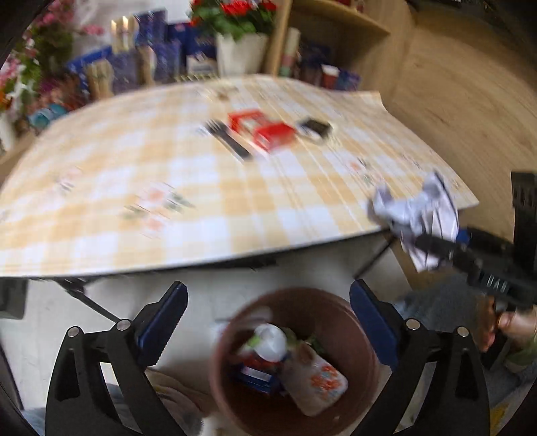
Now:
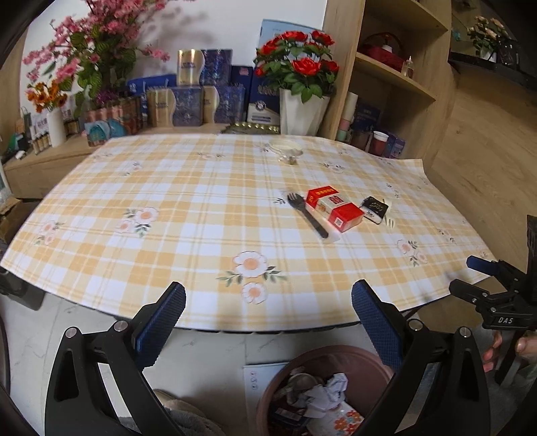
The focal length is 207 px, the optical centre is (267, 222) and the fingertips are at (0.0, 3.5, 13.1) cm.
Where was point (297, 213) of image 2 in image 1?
[218, 140]
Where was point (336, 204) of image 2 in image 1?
[263, 125]
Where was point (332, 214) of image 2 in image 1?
[256, 134]
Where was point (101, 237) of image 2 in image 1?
[34, 209]
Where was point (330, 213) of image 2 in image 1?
[253, 134]
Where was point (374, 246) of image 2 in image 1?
[311, 165]
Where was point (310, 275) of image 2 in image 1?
[223, 199]
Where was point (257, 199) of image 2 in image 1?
[176, 134]
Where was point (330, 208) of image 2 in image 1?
[254, 129]
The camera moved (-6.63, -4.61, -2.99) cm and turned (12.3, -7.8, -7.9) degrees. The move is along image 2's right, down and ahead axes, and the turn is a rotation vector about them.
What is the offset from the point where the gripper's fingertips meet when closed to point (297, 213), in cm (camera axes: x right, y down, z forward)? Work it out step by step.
In image 1: (218, 140)
Lens distortion: too large to triangulate
Estimated depth ≈ 32.3 cm
Right of the camera ≈ 4.8 cm
Down from the camera ≈ -1.5 cm
Offset = (right, down, depth) - fingertips = (4.8, -1.5, 32.3) - (0.0, 3.5, 13.1) = (4.8, -5.0, 19.2) cm
Between the fingers? no
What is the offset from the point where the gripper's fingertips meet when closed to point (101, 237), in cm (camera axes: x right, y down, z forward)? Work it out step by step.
In image 1: (34, 209)
Lens distortion: too large to triangulate
Estimated depth ≈ 22.0 cm
Right of the camera ≈ -23.2 cm
Down from the camera ≈ 2.0 cm
Offset = (right, down, depth) - fingertips = (-23.2, 2.0, 22.0) - (0.0, 3.5, 13.1) = (-23.2, -1.5, 8.9) cm
Between the fingers? no
